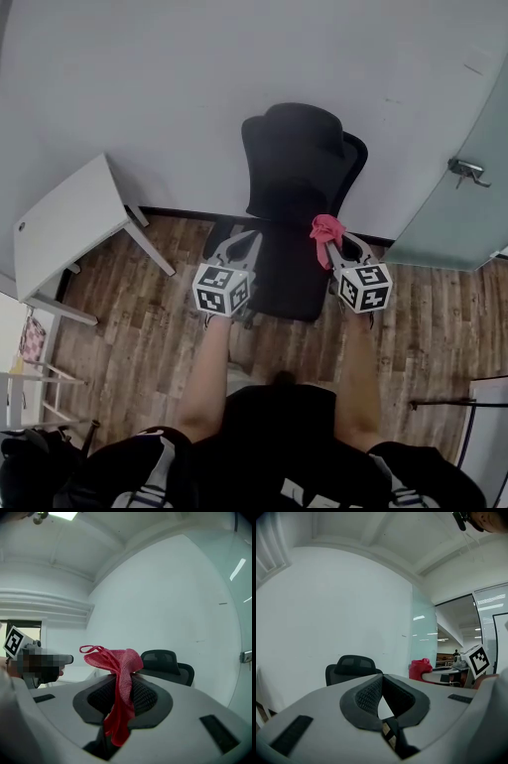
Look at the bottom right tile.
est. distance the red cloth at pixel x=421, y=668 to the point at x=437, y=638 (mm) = 1621
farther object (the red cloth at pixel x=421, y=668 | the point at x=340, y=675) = point at x=340, y=675
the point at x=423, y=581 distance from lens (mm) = 1775
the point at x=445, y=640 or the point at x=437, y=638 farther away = point at x=445, y=640
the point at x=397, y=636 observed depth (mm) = 985
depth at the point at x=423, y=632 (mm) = 1209
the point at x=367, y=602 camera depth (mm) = 829
